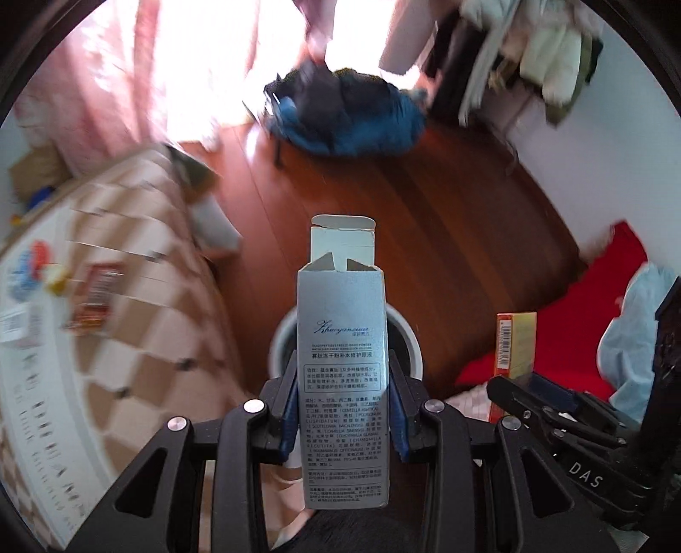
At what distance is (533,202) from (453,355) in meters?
1.208

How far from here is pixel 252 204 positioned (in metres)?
0.791

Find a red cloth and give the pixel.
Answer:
(596, 297)

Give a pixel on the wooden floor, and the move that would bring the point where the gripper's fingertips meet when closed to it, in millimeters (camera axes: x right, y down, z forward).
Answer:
(447, 212), offset (428, -342, 837)

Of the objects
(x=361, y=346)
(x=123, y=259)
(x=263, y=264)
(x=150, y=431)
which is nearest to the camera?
(x=361, y=346)

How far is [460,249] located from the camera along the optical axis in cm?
90.7

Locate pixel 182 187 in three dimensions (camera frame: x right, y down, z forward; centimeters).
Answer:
(-28.7, -18.0, 37.7)

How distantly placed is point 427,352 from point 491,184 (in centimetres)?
101.9

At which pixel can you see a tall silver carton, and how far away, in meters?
(341, 306), 0.100 meters

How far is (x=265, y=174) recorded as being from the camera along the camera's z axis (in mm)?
851

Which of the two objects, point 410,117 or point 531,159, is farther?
point 531,159

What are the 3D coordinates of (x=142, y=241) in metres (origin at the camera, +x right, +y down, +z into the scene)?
(-0.229, -0.053, 0.230)

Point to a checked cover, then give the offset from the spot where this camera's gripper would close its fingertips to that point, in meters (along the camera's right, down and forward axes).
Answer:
(141, 272), offset (-0.216, -0.052, 0.087)

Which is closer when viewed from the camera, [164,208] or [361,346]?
[361,346]

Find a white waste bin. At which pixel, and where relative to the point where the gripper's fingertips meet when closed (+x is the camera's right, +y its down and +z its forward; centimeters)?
[409,340], offset (11.7, 5.8, 30.8)

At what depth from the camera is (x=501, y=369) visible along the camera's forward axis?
0.503 feet

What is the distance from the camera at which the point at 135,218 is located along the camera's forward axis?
237 millimetres

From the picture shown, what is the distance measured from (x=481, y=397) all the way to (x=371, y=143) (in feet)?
2.876

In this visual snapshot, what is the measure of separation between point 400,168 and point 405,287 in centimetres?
55.4

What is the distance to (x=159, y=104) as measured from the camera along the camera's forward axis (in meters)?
0.549

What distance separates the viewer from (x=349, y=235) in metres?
0.148

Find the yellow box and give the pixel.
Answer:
(515, 345)

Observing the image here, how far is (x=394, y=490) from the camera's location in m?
0.555
